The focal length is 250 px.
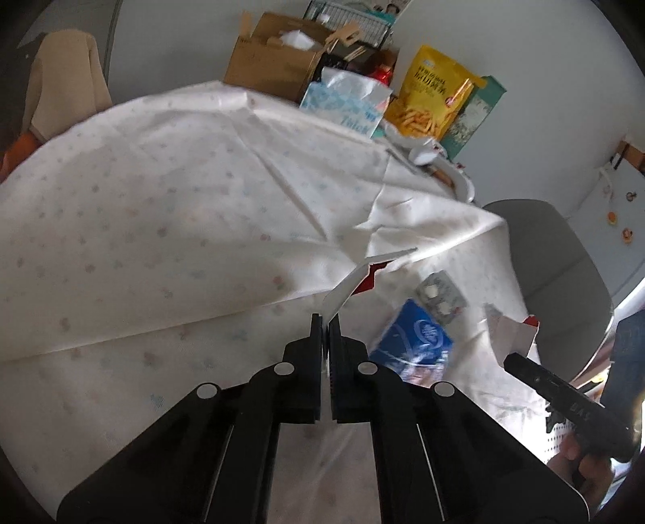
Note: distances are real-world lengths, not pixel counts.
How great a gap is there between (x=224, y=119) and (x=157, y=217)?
0.19 meters

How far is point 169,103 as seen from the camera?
24.4 cm

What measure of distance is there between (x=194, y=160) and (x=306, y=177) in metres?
0.11

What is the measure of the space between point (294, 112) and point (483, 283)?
1.194 ft

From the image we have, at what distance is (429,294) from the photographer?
18.7 cm

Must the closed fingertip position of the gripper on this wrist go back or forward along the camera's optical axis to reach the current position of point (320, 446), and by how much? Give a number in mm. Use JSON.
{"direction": "back", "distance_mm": 30}

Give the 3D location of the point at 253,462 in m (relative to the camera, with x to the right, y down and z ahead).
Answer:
(-0.015, 0.046, 0.040)

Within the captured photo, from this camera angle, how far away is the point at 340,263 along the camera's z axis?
170 mm

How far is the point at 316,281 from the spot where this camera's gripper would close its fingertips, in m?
0.03

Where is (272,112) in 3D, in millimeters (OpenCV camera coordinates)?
(-74, -214, 314)

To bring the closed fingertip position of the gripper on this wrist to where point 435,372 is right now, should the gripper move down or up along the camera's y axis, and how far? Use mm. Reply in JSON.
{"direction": "down", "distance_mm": 40}

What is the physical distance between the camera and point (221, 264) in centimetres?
13.0

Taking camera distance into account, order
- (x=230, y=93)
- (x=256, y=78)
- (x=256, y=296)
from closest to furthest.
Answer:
(x=256, y=296) < (x=230, y=93) < (x=256, y=78)

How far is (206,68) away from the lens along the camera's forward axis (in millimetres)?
724

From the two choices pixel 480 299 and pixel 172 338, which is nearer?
pixel 172 338

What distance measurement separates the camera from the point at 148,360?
0.09 metres

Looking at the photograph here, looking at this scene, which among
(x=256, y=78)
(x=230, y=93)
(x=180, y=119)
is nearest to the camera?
(x=180, y=119)

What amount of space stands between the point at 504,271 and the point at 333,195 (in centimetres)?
31.2

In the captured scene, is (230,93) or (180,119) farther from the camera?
(230,93)

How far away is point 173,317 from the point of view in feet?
0.35

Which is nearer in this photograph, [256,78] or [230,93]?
[230,93]

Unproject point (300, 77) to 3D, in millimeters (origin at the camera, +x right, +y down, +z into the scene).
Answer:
(-40, -334, 368)

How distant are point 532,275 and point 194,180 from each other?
66.2 cm

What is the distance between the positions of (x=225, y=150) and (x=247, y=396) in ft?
0.77

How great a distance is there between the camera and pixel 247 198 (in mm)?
191

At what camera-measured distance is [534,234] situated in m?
0.44

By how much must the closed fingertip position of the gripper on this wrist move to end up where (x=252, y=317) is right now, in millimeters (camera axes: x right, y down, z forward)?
(-39, -2, 3)
